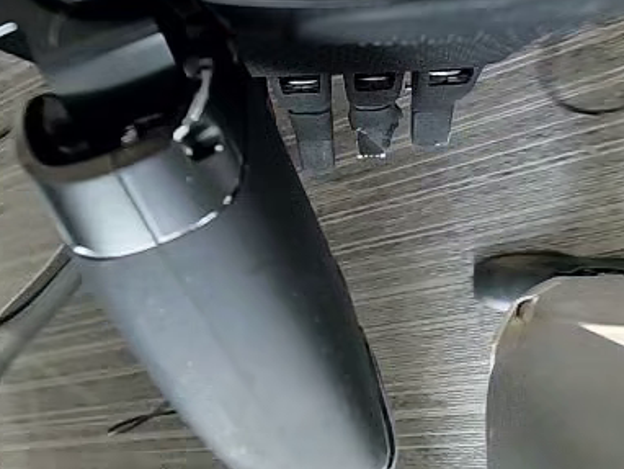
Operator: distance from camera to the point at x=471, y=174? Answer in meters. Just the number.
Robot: 0.590
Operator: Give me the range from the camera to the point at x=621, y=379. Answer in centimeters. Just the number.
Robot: 15.9
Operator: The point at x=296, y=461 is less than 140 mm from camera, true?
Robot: Yes
